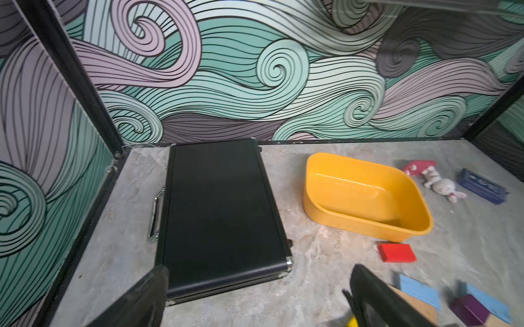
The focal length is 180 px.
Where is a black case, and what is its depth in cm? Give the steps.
Location: (222, 250)
Edges: (159, 228), (274, 199)
Span in pixels = sqrt((274 - 159)**2 + (228 - 199)**2) = 119 px
Real span ~ 20.0 cm
Distance = focal length * real span / span in pixels = 180 * 20.0 / 119 = 30.3 cm
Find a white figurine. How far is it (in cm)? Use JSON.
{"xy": [443, 185], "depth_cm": 46.2}
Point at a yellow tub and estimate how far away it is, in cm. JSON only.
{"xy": [361, 196], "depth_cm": 45.1}
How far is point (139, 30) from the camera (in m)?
0.369
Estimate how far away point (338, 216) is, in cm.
34.4
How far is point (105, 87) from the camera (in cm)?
42.9
